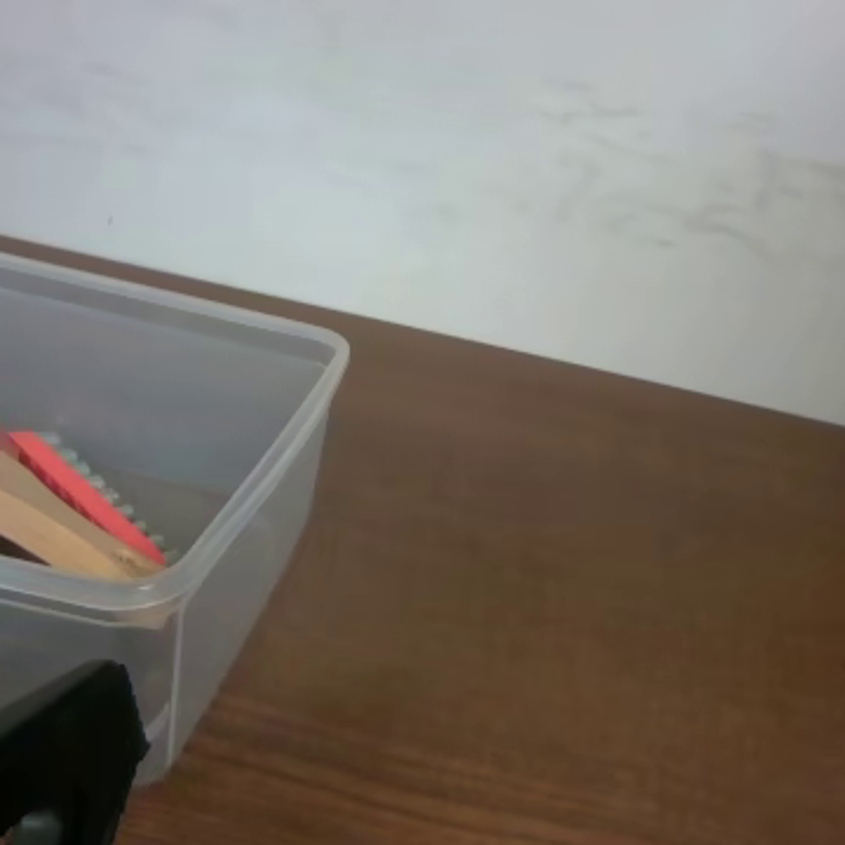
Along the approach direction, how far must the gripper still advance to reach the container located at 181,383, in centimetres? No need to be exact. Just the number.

26

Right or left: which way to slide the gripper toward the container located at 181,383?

left

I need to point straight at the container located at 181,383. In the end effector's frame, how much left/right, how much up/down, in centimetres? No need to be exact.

left: 15, then down: 6

